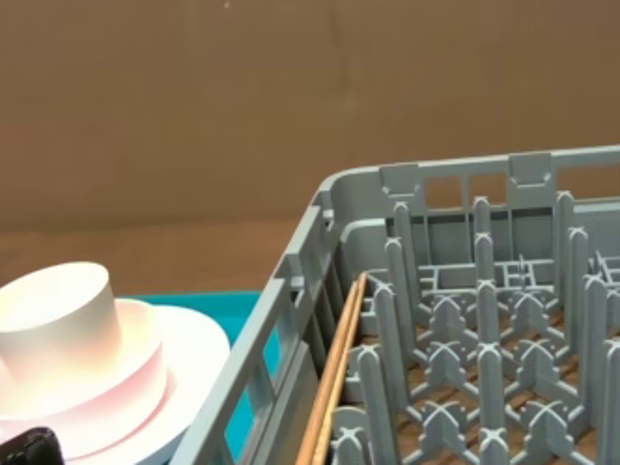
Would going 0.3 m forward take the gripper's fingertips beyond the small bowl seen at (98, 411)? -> Yes
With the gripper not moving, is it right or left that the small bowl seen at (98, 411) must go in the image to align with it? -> Right
